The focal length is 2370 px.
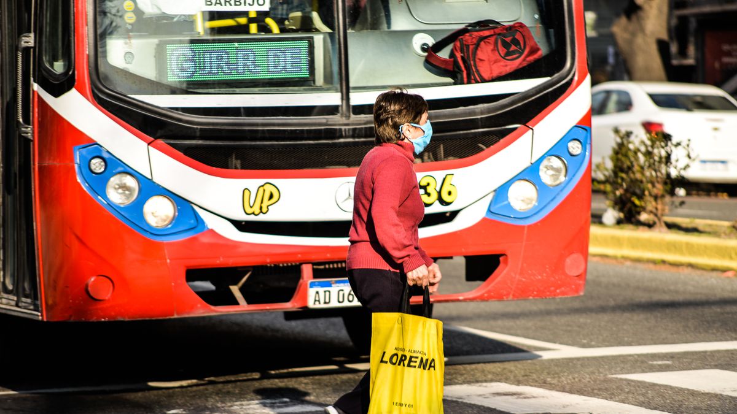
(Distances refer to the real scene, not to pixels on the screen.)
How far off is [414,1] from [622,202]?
1440 cm

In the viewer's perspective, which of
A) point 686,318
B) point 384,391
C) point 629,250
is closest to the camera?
point 384,391

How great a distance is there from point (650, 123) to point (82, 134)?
2372 centimetres

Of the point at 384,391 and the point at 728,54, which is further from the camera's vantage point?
the point at 728,54

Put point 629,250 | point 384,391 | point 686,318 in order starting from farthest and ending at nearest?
1. point 629,250
2. point 686,318
3. point 384,391

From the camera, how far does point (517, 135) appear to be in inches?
515

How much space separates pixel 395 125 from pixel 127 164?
2.97 metres

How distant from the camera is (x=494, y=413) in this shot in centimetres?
1148

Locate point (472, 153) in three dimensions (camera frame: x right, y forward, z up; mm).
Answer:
(568, 12914, 291)

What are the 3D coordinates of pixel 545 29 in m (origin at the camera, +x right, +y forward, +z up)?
(1.01, 13.49, 1.01)

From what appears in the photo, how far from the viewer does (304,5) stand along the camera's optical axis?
1280 centimetres

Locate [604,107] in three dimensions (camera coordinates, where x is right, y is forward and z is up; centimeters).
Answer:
(379, 3806, 160)

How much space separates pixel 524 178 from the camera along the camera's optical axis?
13.1 meters

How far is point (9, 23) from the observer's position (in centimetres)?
1312

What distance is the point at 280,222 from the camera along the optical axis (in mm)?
12500

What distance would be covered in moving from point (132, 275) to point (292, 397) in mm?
1125

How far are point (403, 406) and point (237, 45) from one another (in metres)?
4.09

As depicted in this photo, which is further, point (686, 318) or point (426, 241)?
point (686, 318)

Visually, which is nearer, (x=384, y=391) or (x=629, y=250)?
(x=384, y=391)

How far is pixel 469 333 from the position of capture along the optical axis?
17172 mm

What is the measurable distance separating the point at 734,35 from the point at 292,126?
148 ft

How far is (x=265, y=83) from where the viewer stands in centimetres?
1263

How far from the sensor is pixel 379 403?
9008mm
